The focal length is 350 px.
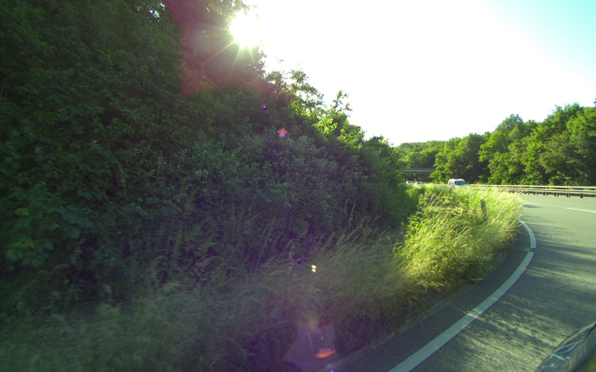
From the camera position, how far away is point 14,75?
529cm

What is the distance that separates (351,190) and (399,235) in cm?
202

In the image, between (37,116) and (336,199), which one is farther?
(336,199)

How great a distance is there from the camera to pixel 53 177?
5372mm

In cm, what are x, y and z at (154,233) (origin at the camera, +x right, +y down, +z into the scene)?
(-240, 77, 571)

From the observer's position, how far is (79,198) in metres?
5.64

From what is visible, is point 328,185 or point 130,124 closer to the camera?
point 130,124

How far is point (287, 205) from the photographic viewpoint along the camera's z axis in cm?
851

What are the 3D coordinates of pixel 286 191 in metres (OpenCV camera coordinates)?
(-0.29, 0.13, 8.45)

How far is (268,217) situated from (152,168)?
8.02ft

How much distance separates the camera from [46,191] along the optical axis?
17.0 feet

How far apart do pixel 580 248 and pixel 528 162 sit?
74680 mm

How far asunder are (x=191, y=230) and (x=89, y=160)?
6.63 feet

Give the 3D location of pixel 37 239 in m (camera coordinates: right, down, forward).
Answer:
(-3.13, 0.62, 4.03)

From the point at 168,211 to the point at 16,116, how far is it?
2.67 meters

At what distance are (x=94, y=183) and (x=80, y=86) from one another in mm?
1578

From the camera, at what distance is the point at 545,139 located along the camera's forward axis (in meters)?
64.7

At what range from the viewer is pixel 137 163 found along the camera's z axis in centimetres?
624

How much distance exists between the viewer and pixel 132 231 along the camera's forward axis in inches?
213

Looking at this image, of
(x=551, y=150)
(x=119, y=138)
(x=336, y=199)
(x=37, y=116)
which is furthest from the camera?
(x=551, y=150)

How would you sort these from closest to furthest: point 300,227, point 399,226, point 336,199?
point 300,227 < point 336,199 < point 399,226

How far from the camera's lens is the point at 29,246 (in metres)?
4.24

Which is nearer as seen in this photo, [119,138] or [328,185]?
[119,138]
